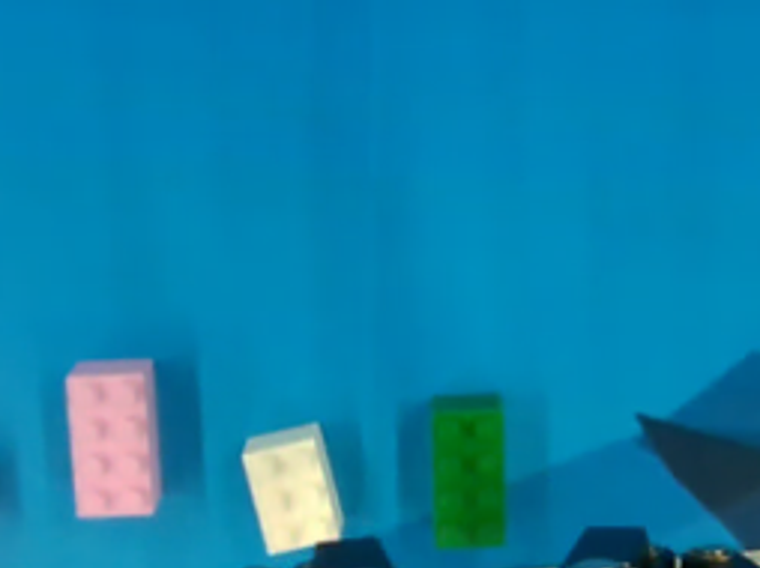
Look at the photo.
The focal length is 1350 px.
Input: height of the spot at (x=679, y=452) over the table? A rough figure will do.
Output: 0 inches
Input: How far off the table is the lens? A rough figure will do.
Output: 11 inches
